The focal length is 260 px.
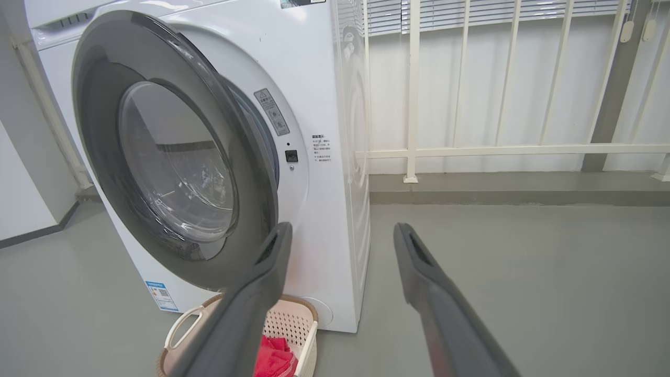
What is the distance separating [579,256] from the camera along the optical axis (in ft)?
2.66

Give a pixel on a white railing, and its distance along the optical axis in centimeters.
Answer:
(413, 152), 130.4 centimeters

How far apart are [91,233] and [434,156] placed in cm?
188.8

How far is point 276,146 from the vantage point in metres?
0.47

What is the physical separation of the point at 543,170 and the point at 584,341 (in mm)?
1058

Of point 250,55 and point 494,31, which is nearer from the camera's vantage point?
point 250,55

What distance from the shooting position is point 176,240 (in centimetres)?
55.0

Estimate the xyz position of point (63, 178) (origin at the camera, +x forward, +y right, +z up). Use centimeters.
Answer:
(152.0, -167.5, 20.0)

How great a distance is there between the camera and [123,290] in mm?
896

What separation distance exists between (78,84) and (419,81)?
127.0cm

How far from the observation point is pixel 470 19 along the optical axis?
1.09 meters

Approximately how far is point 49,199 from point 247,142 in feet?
6.16

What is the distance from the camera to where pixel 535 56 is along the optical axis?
3.653ft

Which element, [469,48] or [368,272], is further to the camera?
[469,48]

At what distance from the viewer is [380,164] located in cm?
146.6

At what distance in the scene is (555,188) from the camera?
1.11 m

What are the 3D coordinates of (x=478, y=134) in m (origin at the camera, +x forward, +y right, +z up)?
(1.287, 0.733, 0.384)

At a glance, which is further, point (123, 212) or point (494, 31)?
point (494, 31)
